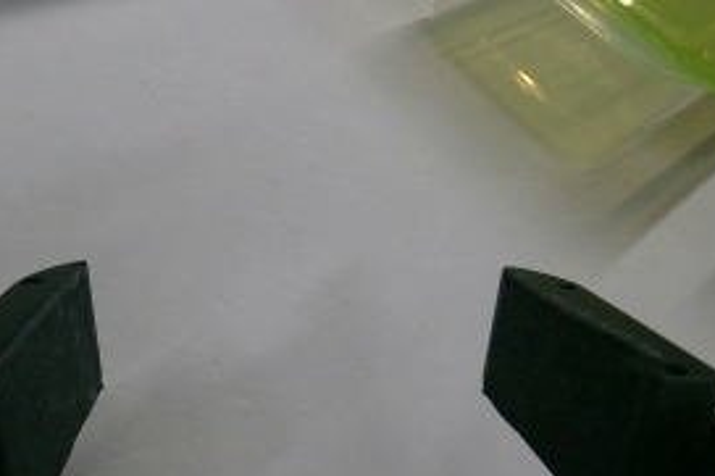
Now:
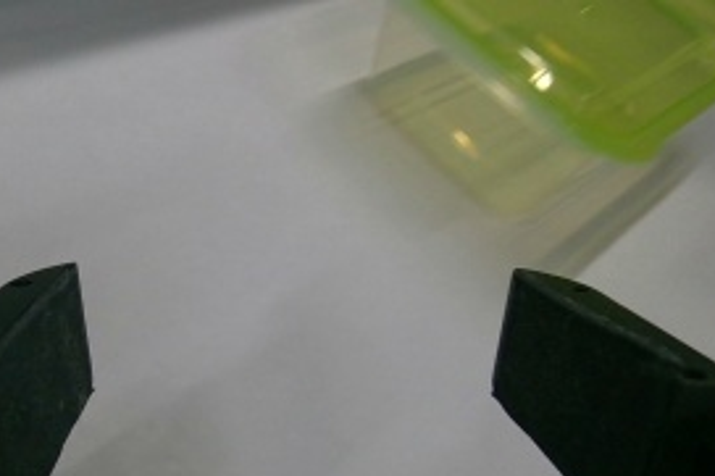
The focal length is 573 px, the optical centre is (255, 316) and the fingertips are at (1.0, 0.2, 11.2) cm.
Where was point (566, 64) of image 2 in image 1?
out of view
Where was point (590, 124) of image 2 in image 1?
[690, 53]
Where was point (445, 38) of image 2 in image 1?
out of view
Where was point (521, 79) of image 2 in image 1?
[610, 8]
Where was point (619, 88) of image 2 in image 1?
out of view
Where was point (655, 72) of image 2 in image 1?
out of view
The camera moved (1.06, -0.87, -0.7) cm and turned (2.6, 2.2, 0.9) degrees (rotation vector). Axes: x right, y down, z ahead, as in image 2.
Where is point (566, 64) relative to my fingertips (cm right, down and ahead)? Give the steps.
Same point in image 1: out of view, so can't triangulate
Estimated depth ≈ 17.5 cm
Right of the camera = (x − centre x) × depth ÷ focal length = (566 − 255) × 17.5 ÷ 573 = 9.5 cm
Down from the camera = (y − centre y) × depth ÷ focal length = (64 − 316) × 17.5 ÷ 573 = -7.7 cm
From the fingertips = (right, down, depth) − fingertips = (9.5, -7.7, 17.5) − (1.0, 0.2, 11.2) = (8.5, -7.9, 6.3) cm
Between the fingers? no
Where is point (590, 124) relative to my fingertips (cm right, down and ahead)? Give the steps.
Same point in image 1: (690, 53)
Lens distortion: small
Corrected for the turn = (690, 53) rotated by (-2.6, -2.2, -0.9) degrees = (645, 84)
Disparity in x = 645 − 590 = 55 px
Pixels from centre = 645 − 255 = 390 px
Depth = (focal length × move right − pixels from centre × move ahead) ÷ disparity = (573 × 1.06 − 390 × (-0.7)) ÷ 55 = (607.38 − (-273)) ÷ 55 = 880.38 ÷ 55 = 16.0 cm
Right of the camera ≈ 9.5 cm
Down from the camera ≈ -5.4 cm
From the fingertips = (right, down, depth) − fingertips = (9.5, -5.4, 16.0) − (1.0, 0.2, 11.2) = (8.5, -5.6, 4.8) cm
Between the fingers? no
